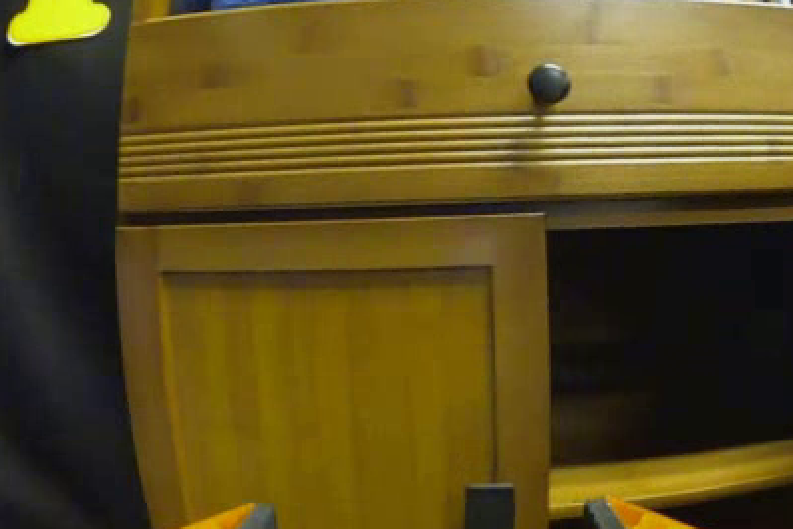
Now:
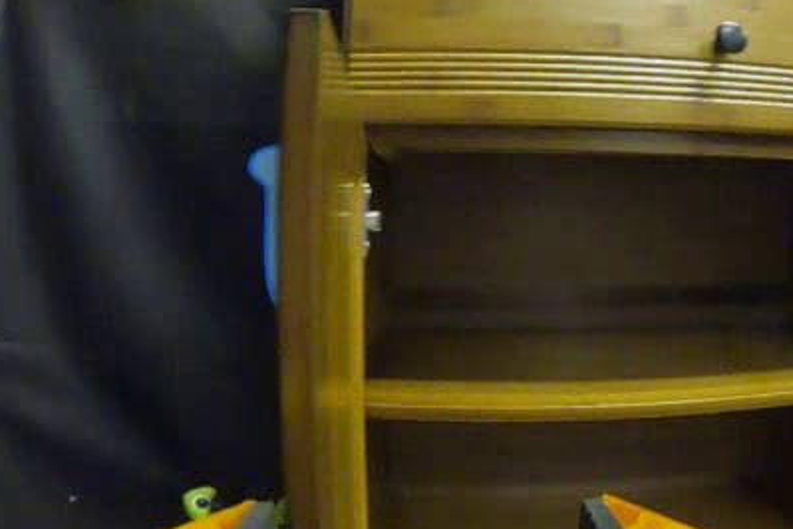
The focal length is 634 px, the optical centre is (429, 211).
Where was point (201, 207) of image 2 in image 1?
[91, 269]
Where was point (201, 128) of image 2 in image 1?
[87, 190]
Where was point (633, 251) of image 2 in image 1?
hidden
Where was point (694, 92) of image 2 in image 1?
[510, 155]
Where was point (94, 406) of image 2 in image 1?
[13, 464]
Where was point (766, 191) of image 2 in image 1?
[682, 235]
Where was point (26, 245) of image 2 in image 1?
out of view
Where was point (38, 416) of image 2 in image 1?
out of view
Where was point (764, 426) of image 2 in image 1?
hidden
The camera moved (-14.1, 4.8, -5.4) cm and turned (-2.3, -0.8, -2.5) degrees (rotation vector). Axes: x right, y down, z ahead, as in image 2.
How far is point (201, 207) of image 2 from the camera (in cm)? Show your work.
In image 1: (91, 269)
Lens distortion: too large to triangulate
Depth ≈ 86.9 cm
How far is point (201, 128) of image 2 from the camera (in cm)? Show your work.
In image 1: (87, 190)
Lens distortion: too large to triangulate
Depth ≈ 86.7 cm
